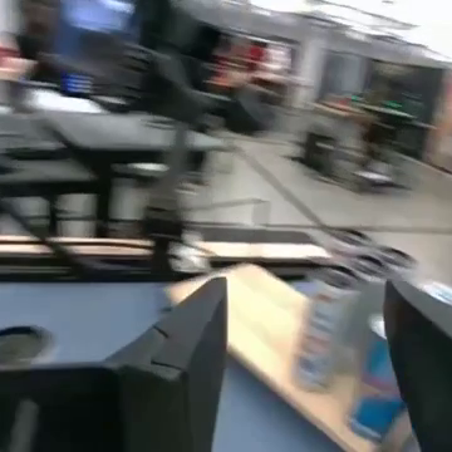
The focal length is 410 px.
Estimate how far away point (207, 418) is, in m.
0.083
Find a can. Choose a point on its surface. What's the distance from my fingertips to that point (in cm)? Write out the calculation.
Where the fingertips would meet: at (317, 297), depth ≈ 10.9 cm
Can: at (330, 299), depth ≈ 46.0 cm
Forward = object depth - fingertip depth = 46.0 - 10.9 = 35.1 cm
Right of the fingertips ≈ 4.9 cm
Down from the fingertips ≈ 6.2 cm
Distance = √(forward² + right² + down²) = √(35.1² + 4.9² + 6.2²) = 36.0 cm
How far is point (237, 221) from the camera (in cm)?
325.8
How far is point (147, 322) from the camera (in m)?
0.643
